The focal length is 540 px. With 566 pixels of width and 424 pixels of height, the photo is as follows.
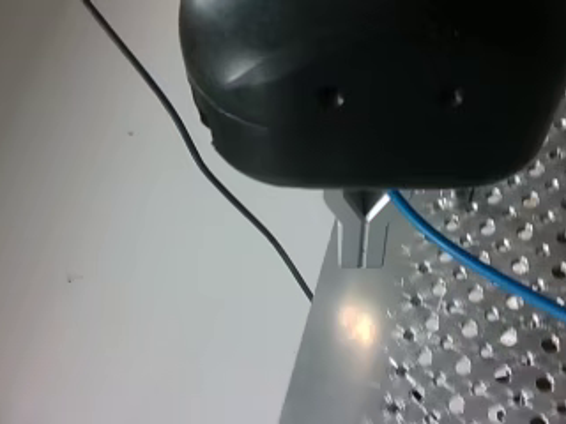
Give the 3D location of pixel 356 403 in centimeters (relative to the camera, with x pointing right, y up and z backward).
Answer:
(4.0, -10.4, -28.8)

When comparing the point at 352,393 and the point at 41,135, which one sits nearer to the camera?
the point at 352,393

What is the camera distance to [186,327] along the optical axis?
3.843 ft

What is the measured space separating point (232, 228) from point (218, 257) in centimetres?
7.1

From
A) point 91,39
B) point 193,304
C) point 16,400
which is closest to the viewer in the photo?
point 193,304

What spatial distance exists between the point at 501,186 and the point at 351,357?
13.2cm

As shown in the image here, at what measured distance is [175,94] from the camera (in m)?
1.435

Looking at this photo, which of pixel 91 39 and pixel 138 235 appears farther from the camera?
pixel 91 39

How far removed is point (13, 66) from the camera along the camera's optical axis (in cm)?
173.9

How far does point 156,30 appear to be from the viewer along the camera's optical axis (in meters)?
1.567

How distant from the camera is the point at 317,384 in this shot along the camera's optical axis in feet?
0.983

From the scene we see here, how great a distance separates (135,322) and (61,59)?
89.6cm

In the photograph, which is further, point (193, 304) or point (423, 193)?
point (193, 304)

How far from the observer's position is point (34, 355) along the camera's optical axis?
128.6 cm

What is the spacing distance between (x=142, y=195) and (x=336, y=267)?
109.4 cm

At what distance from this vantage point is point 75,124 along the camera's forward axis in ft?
5.050

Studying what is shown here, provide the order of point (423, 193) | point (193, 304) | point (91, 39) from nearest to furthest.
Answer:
point (423, 193), point (193, 304), point (91, 39)

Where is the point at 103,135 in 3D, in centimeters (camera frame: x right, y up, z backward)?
(-47.5, 20.4, -148.2)

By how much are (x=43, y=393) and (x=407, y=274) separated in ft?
3.871

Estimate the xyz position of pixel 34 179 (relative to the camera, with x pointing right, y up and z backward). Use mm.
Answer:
(-669, 87, -1516)

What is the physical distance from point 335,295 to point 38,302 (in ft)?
3.955

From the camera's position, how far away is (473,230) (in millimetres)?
301

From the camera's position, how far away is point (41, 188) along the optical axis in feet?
4.894
